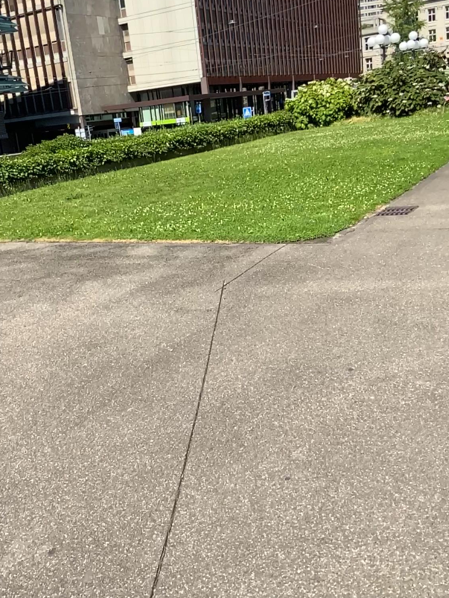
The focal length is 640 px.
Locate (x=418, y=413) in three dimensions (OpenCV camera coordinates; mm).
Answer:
(845, 501, 2817)

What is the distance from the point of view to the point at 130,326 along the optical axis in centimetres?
445

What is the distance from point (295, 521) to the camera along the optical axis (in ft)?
7.35

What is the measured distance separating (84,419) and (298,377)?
3.60ft

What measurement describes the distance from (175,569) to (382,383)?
58.1 inches

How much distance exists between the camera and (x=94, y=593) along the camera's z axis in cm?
205

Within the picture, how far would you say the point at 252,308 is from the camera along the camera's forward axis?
14.8 ft

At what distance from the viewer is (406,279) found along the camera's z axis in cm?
477

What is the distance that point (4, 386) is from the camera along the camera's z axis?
368 cm

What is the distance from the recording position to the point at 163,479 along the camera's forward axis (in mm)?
2586

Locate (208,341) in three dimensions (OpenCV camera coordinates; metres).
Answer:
(-0.10, 0.27, 3.98)

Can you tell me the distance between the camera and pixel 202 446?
2786 millimetres

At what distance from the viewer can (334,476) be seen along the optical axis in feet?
8.09

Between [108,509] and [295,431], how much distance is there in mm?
858

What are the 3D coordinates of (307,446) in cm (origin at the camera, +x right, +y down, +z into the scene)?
(34, 61, 269)
